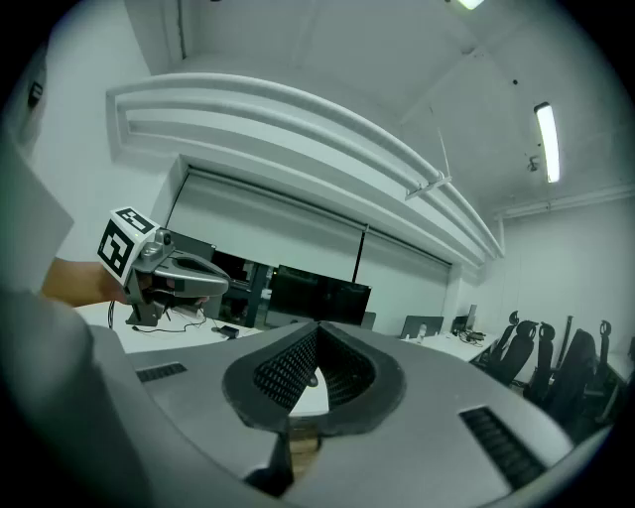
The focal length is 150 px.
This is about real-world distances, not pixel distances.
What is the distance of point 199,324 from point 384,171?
5.222 ft

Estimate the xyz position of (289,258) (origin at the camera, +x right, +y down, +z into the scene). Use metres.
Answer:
(-0.250, 0.064, 1.281)

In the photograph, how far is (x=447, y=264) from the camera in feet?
6.32

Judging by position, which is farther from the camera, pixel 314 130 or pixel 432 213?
pixel 432 213

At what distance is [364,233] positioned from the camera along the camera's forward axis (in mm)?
1516

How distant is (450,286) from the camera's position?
185.2cm

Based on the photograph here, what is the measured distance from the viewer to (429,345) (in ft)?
3.75

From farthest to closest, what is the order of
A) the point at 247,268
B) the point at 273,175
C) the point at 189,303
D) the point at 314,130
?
the point at 247,268 → the point at 273,175 → the point at 314,130 → the point at 189,303

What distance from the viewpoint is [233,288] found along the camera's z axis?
117.2cm

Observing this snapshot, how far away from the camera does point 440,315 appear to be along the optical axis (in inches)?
72.33

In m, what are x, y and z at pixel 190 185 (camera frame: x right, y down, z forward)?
(-1.158, -0.597, 1.052)

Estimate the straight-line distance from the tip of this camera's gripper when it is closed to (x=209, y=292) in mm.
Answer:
163

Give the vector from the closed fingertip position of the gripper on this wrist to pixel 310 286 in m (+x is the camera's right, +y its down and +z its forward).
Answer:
(-0.041, 0.154, 0.761)

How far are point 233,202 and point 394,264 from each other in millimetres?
1749

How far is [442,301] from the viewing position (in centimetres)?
186.3

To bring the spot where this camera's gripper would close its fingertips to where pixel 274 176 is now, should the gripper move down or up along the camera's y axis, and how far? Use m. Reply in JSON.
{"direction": "up", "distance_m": 0.630}

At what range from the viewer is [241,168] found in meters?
0.99

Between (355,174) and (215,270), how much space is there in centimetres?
124.7

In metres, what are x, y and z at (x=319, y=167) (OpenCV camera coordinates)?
(0.014, -0.666, 1.104)

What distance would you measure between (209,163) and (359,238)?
4.961 feet

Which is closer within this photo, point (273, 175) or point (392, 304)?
point (273, 175)

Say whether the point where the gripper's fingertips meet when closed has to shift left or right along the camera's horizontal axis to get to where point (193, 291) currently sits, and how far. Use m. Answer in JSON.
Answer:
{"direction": "left", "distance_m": 0.160}

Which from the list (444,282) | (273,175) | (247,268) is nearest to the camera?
(273,175)

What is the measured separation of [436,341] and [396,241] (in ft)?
4.01

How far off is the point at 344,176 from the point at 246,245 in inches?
39.02

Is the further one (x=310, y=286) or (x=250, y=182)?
(x=250, y=182)

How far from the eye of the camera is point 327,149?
109.7 cm
